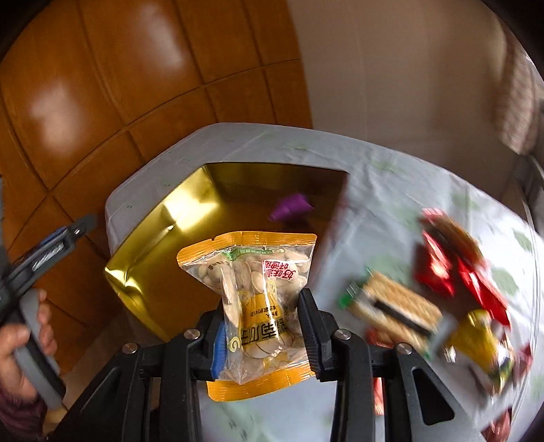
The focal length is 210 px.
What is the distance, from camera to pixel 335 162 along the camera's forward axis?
37.7 centimetres

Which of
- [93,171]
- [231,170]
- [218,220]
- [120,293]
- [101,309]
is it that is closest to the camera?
[120,293]

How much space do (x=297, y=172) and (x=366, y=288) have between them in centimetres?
19.3

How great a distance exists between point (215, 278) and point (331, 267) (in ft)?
0.535

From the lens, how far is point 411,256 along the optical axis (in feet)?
0.687

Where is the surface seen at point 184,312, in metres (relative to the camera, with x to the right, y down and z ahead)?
(-0.105, 0.109, 0.221)

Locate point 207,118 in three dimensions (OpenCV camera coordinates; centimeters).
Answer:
(-28.9, -47.4, 85.7)

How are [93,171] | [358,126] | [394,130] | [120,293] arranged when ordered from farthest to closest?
1. [358,126]
2. [394,130]
3. [93,171]
4. [120,293]

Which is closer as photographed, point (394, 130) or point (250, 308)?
point (250, 308)

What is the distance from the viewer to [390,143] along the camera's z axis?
1.132 metres

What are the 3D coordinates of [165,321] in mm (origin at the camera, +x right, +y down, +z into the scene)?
(-131, 122, 215)

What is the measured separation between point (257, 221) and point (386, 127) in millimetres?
1217

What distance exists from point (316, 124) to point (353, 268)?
4.827ft

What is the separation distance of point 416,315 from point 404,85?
4.027 ft

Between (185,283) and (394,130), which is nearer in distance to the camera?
(185,283)

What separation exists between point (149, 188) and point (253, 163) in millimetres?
333

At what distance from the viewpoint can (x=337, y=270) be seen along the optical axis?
0.727 ft

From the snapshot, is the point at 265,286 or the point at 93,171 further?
the point at 93,171

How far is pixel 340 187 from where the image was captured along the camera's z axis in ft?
0.927

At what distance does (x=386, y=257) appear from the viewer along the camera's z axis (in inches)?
8.56

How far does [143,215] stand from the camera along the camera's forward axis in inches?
15.93

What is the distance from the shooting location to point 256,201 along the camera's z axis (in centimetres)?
34.0

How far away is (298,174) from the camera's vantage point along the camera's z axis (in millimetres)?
311
